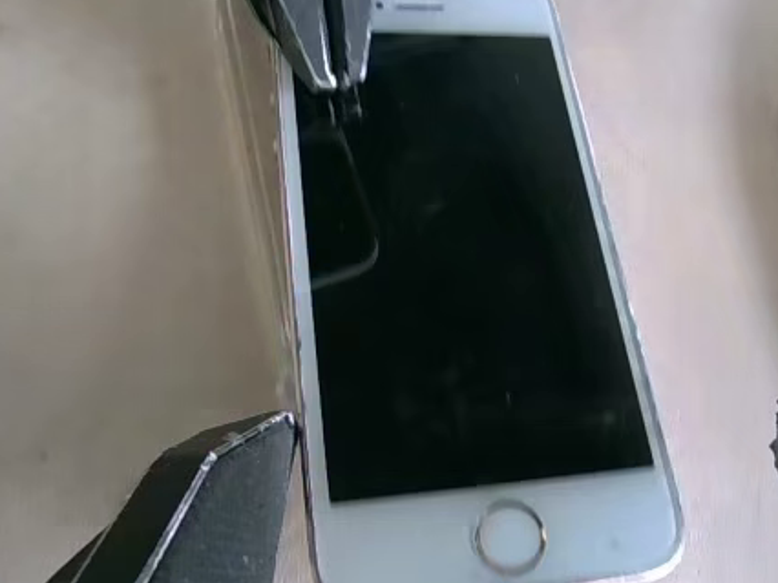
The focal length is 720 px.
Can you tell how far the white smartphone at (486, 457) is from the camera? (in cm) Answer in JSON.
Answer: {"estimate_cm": 11.0}
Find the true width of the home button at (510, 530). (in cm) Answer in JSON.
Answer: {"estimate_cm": 1.1}
